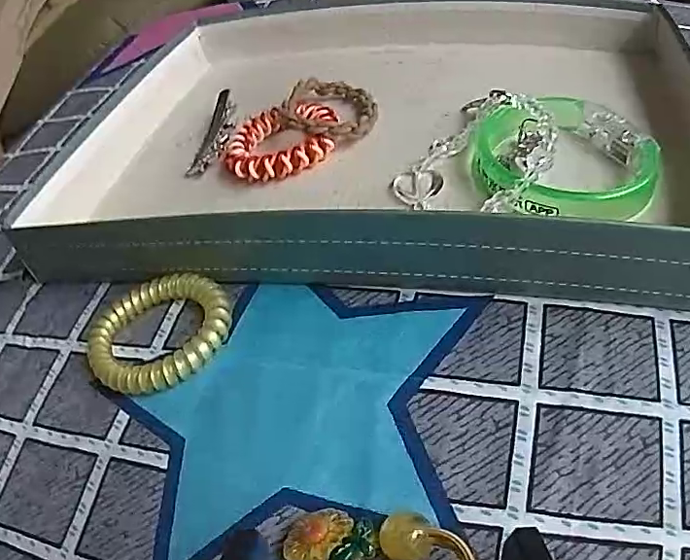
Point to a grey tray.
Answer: column 380, row 261
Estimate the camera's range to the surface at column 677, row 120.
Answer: Approx. 24.7 centimeters
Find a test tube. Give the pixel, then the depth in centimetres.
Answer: Not in this picture
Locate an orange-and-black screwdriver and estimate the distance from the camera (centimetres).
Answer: Not visible
